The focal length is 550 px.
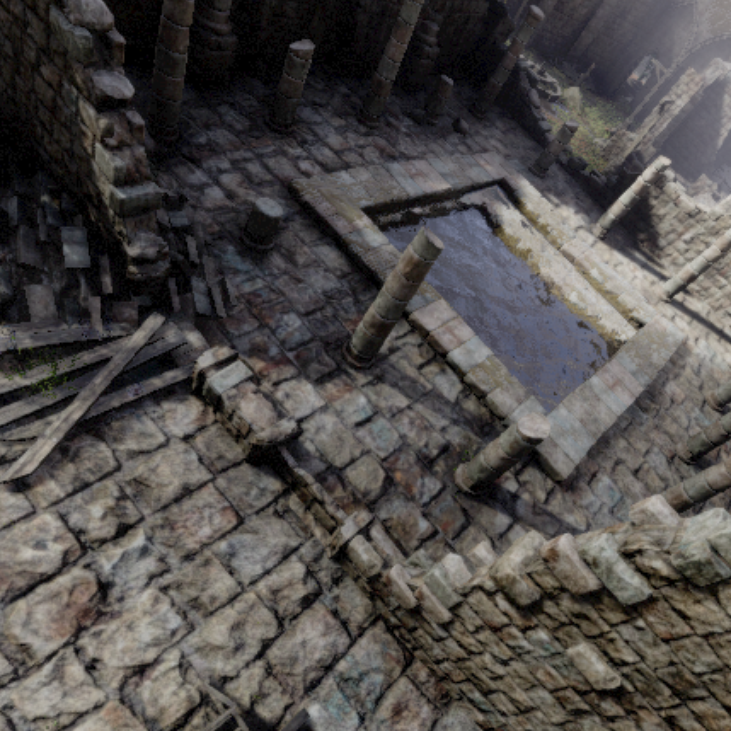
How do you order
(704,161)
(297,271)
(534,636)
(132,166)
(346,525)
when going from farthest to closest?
(704,161)
(297,271)
(132,166)
(346,525)
(534,636)

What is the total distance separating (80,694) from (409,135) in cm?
1748

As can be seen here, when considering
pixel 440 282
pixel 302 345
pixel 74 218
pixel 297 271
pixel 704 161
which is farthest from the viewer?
pixel 704 161

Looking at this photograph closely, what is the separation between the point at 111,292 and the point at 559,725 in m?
9.34

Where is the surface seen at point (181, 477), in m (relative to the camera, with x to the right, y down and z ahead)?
(-2.78, 1.75, 8.49)

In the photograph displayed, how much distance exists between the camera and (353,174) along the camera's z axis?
15090 millimetres

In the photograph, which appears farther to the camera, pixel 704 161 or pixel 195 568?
pixel 704 161

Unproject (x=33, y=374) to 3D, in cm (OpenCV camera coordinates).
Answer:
(-483, 17, 849)

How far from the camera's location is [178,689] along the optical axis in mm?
6790

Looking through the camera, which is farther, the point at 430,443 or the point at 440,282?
the point at 440,282

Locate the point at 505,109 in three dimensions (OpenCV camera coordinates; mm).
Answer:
(6153, -10973, 24232)

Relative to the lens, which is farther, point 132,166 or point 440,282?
point 440,282

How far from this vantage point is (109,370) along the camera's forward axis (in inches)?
349

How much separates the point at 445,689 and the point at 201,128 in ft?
43.9

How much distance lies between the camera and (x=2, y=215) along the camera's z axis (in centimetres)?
949

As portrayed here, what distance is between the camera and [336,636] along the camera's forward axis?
7.91 metres

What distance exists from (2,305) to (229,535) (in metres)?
4.89

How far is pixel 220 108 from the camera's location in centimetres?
1504

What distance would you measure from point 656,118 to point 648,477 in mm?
23842

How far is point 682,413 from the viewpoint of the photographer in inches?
614

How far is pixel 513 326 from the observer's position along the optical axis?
15160 millimetres

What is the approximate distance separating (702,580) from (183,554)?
21.5 feet

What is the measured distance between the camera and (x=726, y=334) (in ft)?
66.7
